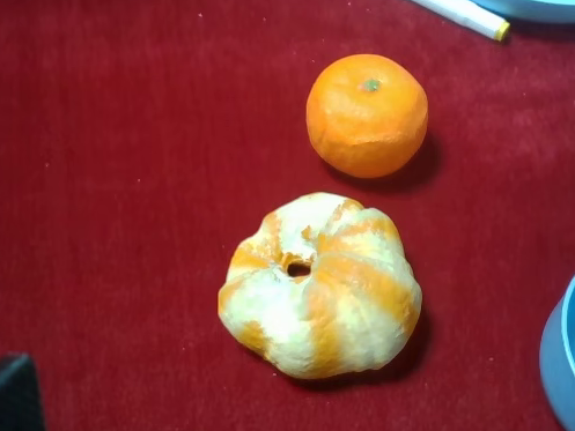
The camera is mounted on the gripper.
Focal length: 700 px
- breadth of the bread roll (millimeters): 108
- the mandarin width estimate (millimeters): 71
